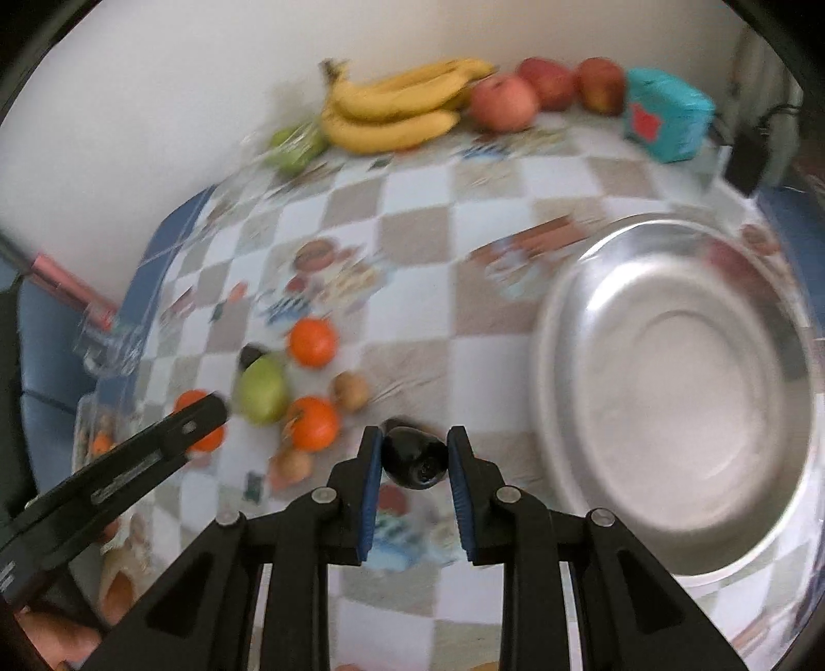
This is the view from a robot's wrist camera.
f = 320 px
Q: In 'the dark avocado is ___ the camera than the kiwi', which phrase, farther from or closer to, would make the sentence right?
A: closer to
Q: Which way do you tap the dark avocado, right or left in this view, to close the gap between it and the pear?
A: left
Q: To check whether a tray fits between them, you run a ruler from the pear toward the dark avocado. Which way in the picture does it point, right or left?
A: right
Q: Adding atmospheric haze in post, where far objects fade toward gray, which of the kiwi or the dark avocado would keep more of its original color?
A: the dark avocado
